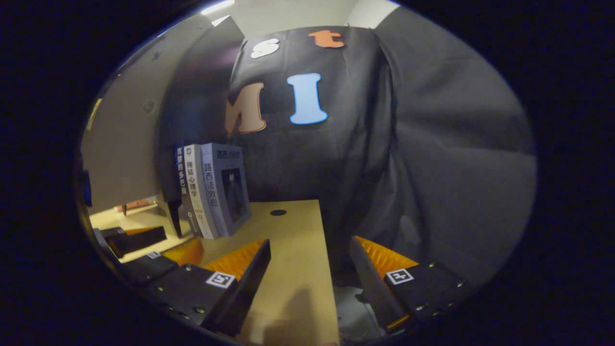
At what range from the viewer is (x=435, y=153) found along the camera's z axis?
0.409 m

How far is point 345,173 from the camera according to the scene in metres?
0.670

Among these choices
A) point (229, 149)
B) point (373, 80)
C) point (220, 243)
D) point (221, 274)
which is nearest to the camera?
point (221, 274)

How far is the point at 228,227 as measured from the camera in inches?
13.77

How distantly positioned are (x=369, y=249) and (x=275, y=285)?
0.181 meters

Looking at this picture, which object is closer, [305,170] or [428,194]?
[428,194]

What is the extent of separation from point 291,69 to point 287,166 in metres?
0.577

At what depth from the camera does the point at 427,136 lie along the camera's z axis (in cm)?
43.4

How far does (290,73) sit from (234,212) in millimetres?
748

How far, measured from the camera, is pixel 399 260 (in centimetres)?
8.3

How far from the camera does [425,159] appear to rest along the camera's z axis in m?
0.464

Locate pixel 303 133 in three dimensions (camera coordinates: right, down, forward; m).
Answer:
(-0.021, -0.215, 0.653)

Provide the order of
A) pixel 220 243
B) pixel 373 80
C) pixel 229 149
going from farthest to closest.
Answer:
pixel 373 80 > pixel 229 149 > pixel 220 243

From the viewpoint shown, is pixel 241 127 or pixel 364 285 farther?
pixel 241 127

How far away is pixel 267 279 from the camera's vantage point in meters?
0.199

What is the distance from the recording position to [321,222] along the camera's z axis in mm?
444

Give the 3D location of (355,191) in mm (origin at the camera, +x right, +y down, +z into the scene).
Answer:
(219, 77, 690)

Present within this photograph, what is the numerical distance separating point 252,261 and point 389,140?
0.733 m

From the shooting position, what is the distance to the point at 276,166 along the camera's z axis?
26.78 inches

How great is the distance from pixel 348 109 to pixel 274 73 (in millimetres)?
445

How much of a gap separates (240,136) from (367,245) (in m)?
0.733

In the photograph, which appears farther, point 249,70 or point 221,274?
point 249,70

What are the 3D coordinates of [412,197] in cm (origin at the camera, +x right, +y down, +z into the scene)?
(47.5, 10.5, 58.1)
